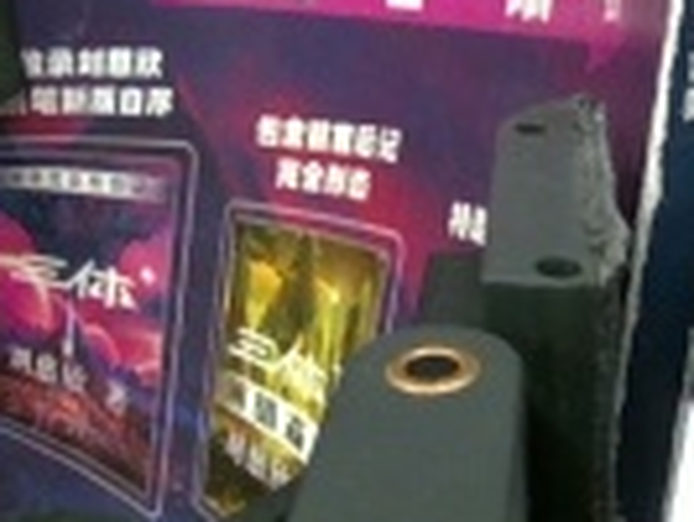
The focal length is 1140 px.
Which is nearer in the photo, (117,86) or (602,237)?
(602,237)

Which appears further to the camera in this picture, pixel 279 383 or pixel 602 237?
pixel 279 383

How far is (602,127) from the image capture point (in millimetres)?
107

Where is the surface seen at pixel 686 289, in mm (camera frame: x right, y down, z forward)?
(28, 2, 92)

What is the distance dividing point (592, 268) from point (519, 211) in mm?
11

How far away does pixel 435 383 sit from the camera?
7.2cm

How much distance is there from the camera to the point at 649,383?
93 mm

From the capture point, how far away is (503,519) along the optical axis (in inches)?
2.33

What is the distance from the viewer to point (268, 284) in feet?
0.59

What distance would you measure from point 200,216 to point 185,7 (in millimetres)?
32

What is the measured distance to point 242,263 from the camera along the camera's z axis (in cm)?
18.3

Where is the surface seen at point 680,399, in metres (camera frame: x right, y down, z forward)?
(0.028, 0.012, 0.094)

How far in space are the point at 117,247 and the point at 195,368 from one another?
2.3 cm

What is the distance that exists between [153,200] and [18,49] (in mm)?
33

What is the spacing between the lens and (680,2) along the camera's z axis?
0.282 ft

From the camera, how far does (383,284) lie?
169 mm

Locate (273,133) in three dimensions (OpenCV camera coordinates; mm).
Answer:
(-10, -19, 174)

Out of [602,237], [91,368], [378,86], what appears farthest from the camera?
[91,368]

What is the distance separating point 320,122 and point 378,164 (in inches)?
0.45

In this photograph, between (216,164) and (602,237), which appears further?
(216,164)

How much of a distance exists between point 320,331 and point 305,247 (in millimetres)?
13

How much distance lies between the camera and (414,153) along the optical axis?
16.2cm

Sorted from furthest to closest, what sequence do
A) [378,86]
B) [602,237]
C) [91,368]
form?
[91,368] > [378,86] > [602,237]
